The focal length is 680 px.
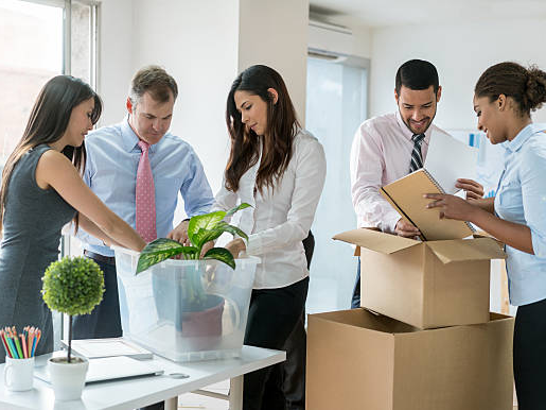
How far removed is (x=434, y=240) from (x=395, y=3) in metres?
3.10

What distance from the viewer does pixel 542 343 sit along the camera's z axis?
1.83 m

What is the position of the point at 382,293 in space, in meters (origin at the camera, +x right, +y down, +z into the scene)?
(0.33, 0.27, 2.09)

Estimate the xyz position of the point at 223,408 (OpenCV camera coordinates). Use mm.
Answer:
(-240, 978, 3286)

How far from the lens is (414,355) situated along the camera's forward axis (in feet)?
6.14

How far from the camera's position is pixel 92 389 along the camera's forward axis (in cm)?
142

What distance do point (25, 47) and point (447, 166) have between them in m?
2.28

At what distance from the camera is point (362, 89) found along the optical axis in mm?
5715

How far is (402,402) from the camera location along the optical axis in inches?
73.1

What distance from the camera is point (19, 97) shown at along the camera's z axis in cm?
341

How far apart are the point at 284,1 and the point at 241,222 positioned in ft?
5.92

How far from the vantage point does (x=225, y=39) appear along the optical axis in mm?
3409

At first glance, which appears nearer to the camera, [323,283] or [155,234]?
[155,234]

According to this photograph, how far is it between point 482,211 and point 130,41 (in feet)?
8.05

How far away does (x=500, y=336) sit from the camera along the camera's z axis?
207 centimetres

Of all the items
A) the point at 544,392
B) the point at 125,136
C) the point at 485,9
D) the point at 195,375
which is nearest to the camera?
the point at 195,375

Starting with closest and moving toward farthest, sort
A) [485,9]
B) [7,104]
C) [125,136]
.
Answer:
[125,136], [7,104], [485,9]

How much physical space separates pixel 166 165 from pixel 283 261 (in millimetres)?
693

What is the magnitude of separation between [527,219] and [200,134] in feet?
6.78

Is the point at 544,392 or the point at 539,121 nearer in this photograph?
the point at 544,392

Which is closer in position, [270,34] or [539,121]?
[270,34]

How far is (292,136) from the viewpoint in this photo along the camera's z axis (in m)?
2.19

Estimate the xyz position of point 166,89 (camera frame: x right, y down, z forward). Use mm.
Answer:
(-371, -402, 2385)
